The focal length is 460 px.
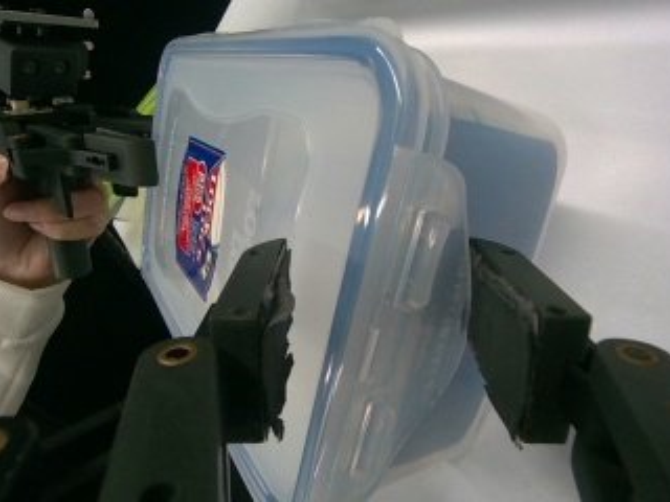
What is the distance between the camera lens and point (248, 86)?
5.81 inches

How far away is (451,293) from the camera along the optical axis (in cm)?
9.4

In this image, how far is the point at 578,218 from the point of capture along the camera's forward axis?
0.494 ft

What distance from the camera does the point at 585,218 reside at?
0.149 meters

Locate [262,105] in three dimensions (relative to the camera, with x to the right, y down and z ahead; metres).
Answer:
(-0.022, -0.044, 0.136)

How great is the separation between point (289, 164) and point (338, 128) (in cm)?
2.6

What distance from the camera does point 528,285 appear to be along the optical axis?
79 millimetres

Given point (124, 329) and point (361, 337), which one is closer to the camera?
point (361, 337)

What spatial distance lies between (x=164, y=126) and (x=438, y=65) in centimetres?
14.0

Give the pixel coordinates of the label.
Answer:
(202, 218)

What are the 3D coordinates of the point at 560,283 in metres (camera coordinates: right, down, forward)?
(0.074, 0.011, 0.147)

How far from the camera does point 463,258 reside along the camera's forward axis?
9.3cm

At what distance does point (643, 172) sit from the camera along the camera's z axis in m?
0.140

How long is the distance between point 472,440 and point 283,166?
104mm

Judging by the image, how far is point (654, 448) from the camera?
0.050 meters

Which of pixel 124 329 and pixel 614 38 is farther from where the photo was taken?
pixel 124 329

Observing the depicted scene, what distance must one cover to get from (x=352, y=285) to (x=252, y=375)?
0.023m

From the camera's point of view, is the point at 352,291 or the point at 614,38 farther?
the point at 614,38
